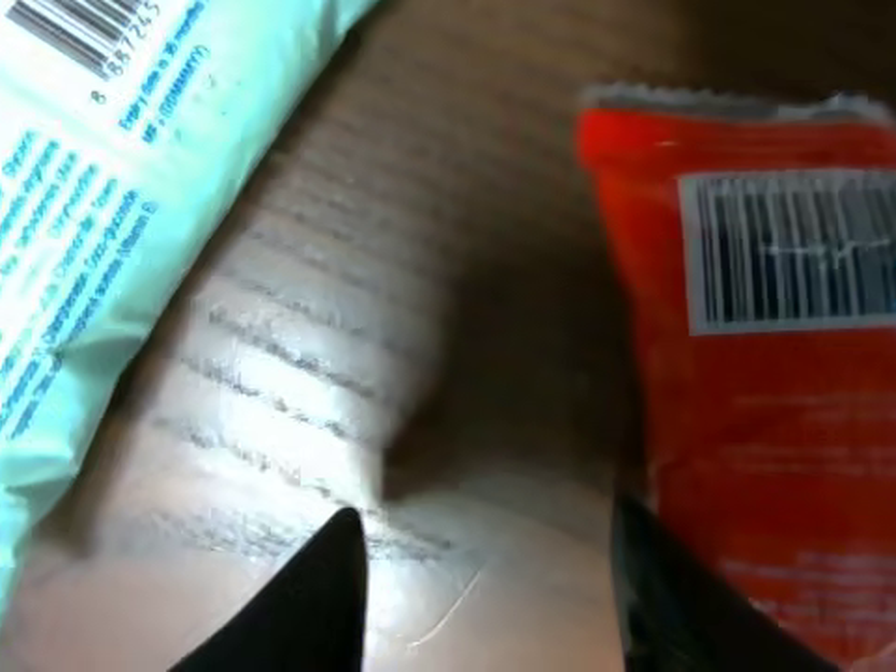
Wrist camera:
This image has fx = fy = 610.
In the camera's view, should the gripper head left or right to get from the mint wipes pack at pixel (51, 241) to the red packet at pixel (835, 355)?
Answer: Right
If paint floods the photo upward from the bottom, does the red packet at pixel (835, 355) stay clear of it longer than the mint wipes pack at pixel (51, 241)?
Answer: No
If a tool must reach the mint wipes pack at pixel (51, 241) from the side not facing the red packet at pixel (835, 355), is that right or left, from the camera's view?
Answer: Left
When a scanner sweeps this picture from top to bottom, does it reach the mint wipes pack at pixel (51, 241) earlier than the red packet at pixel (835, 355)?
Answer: Yes
